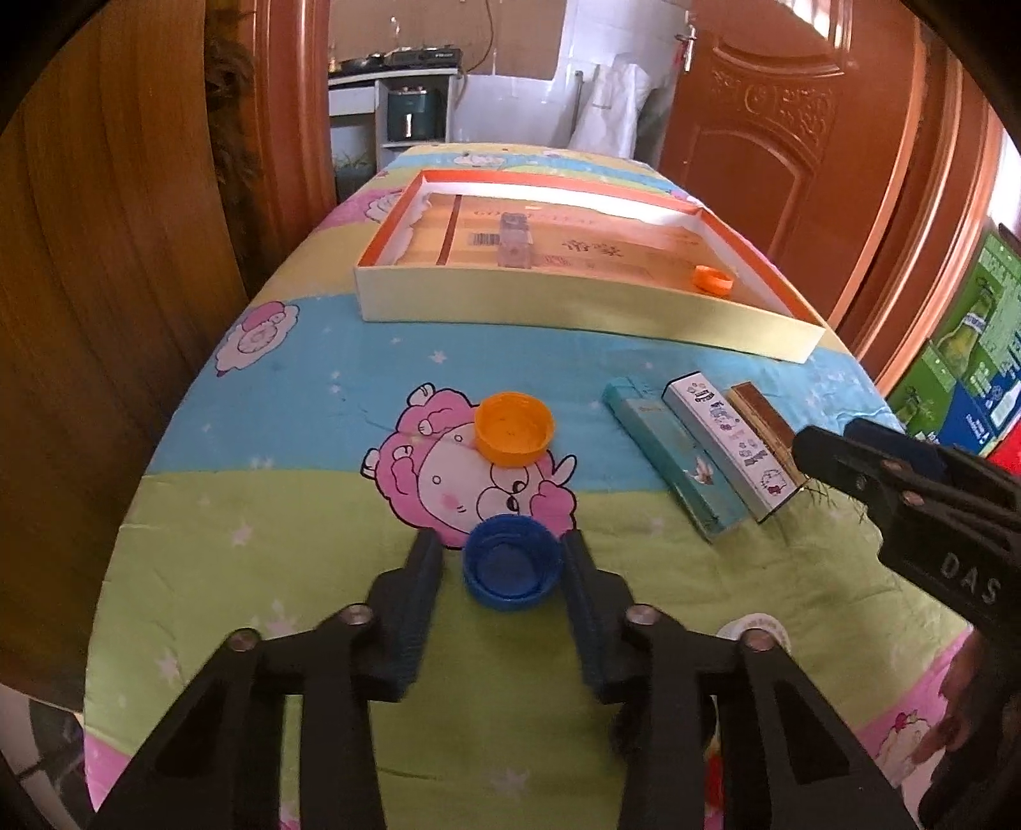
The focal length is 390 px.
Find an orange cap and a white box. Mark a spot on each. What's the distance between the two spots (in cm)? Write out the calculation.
Orange cap: pixel (515, 424), depth ~ 15.2 cm
White box: pixel (753, 471), depth ~ 14.4 cm
Offset in the image plane ~ 10.4 cm
Depth offset = 15.2 - 14.4 = 0.8 cm
Distance = sqrt(offset in the image plane**2 + depth offset**2) = sqrt(10.4**2 + 0.8**2) = 10.4 cm
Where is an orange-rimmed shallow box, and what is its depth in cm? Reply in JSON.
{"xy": [469, 246], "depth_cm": 26.1}
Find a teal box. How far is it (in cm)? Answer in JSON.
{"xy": [636, 405], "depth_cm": 16.0}
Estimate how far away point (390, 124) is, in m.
1.349
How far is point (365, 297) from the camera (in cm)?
18.5
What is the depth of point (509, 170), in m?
0.452
